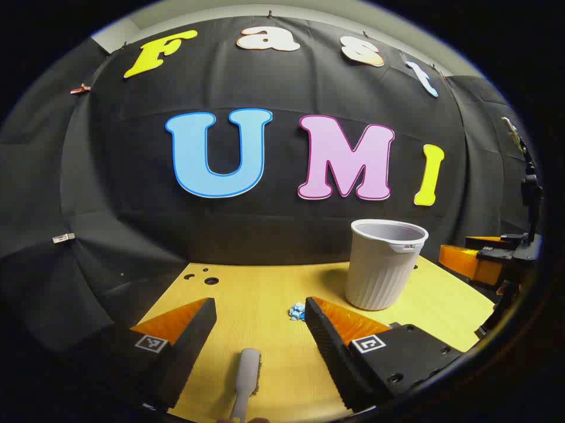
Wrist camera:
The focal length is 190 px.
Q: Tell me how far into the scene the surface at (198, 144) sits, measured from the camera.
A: About 49.8 cm from the camera.
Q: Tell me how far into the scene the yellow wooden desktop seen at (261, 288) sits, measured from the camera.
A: About 57.8 cm from the camera.
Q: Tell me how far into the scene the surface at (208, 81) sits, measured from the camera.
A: About 42.7 cm from the camera.
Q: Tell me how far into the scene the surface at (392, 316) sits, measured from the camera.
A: About 37.1 cm from the camera.
